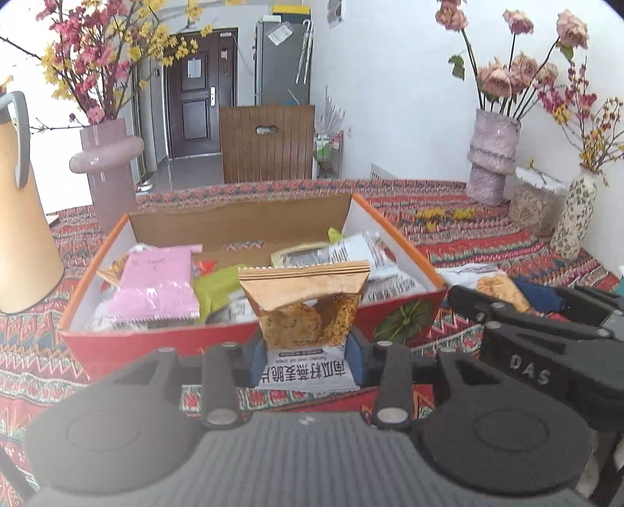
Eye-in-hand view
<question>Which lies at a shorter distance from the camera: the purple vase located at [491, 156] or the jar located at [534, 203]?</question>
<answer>the jar</answer>
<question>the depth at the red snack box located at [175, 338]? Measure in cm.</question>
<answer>17.9 centimeters</answer>
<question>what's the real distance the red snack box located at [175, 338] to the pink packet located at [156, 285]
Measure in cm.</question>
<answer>4.7 centimeters</answer>
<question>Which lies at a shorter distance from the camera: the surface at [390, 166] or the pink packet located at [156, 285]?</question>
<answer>the pink packet located at [156, 285]</answer>
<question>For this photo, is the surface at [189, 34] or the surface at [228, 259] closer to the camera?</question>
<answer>the surface at [228, 259]</answer>
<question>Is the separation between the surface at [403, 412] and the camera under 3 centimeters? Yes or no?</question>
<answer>no</answer>
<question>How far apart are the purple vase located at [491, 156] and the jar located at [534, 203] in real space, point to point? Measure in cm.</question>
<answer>16.3 centimeters</answer>
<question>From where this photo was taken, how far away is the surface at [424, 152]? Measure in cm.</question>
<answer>110.7 centimeters</answer>
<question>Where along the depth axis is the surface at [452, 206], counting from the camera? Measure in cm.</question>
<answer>59.4 centimeters</answer>
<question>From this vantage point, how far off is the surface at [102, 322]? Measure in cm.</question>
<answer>18.5 centimeters</answer>
